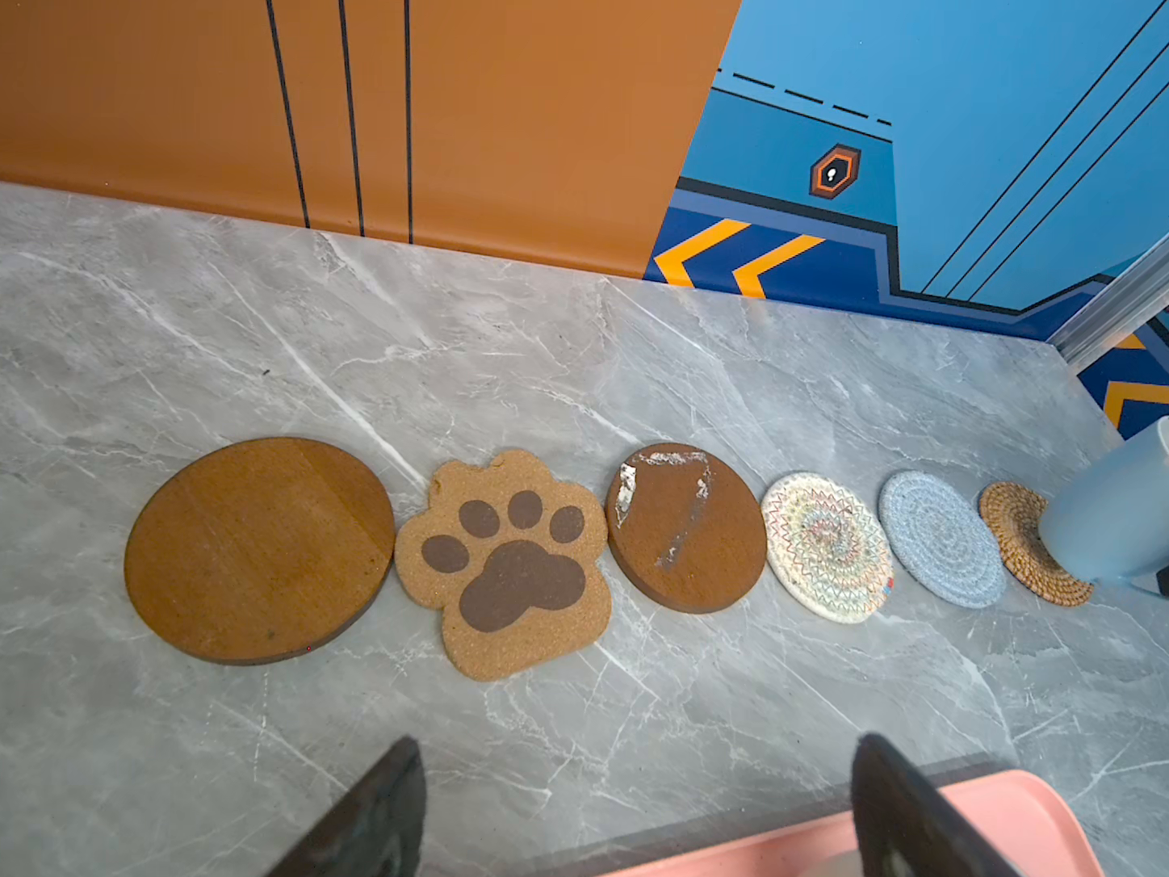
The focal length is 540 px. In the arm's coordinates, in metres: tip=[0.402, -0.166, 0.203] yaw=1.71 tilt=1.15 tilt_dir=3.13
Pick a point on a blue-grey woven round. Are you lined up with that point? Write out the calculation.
Blue-grey woven round: pixel (944, 543)
Going straight down, the gripper lands at: (494, 854)
Offset right in the image ≈ 0.307 m
Offset up in the image ≈ 0.185 m
Image right, in the arm's axes = (cos(yaw), sin(yaw)) = (cos(1.71), sin(1.71)) = (-0.139, 0.990)
Image up, in the arm's axes = (-sin(yaw), cos(yaw)) = (-0.990, -0.139)
Move = offset right · image right + offset up · image up = 0.307 · (-0.139, 0.990) + 0.185 · (-0.990, -0.139) = (-0.226, 0.278) m
Target = tip + move = (0.402, -0.166) + (-0.226, 0.278) = (0.176, 0.112) m
Distance to move = √((-0.226)² + 0.278²) = 0.358 m
Lined up (within 0.02 m)? 0.358 ≥ 0.02, so no
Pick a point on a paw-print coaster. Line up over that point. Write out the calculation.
Paw-print coaster: pixel (502, 547)
Going straight down, the gripper lands at: (494, 854)
Offset right in the image ≈ -0.017 m
Offset up in the image ≈ 0.132 m
Image right, in the arm's axes = (cos(yaw), sin(yaw)) = (cos(1.71), sin(1.71)) = (-0.139, 0.990)
Image up, in the arm's axes = (-sin(yaw), cos(yaw)) = (-0.990, -0.139)
Move = offset right · image right + offset up · image up = -0.017 · (-0.139, 0.990) + 0.132 · (-0.990, -0.139) = (-0.128, -0.035) m
Target = tip + move = (0.402, -0.166) + (-0.128, -0.035) = (0.274, -0.201) m
Distance to move = √((-0.128)² + (-0.035)²) = 0.133 m
Lined up before moving (within 0.02 m)? 0.133 ≥ 0.02, so no
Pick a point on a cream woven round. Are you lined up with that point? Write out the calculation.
Cream woven round: pixel (831, 560)
Going straight down, the gripper lands at: (494, 854)
Offset right in the image ≈ 0.200 m
Offset up in the image ≈ 0.157 m
Image right, in the arm's axes = (cos(yaw), sin(yaw)) = (cos(1.71), sin(1.71)) = (-0.139, 0.990)
Image up, in the arm's axes = (-sin(yaw), cos(yaw)) = (-0.990, -0.139)
Move = offset right · image right + offset up · image up = 0.200 · (-0.139, 0.990) + 0.157 · (-0.990, -0.139) = (-0.183, 0.176) m
Target = tip + move = (0.402, -0.166) + (-0.183, 0.176) = (0.219, 0.010) m
Distance to move = √((-0.183)² + 0.176²) = 0.254 m
Lined up (within 0.02 m)? 0.254 ≥ 0.02, so no
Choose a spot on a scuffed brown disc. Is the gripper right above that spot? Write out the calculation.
Scuffed brown disc: pixel (260, 540)
Going straight down, the gripper lands at: (494, 854)
Offset right in the image ≈ -0.129 m
Offset up in the image ≈ 0.114 m
Image right, in the arm's axes = (cos(yaw), sin(yaw)) = (cos(1.71), sin(1.71)) = (-0.139, 0.990)
Image up, in the arm's axes = (-sin(yaw), cos(yaw)) = (-0.990, -0.139)
Move = offset right · image right + offset up · image up = -0.129 · (-0.139, 0.990) + 0.114 · (-0.990, -0.139) = (-0.095, -0.144) m
Target = tip + move = (0.402, -0.166) + (-0.095, -0.144) = (0.307, -0.310) m
Distance to move = √((-0.095)² + (-0.144)²) = 0.173 m
Lined up (within 0.02 m)? 0.173 ≥ 0.02, so no
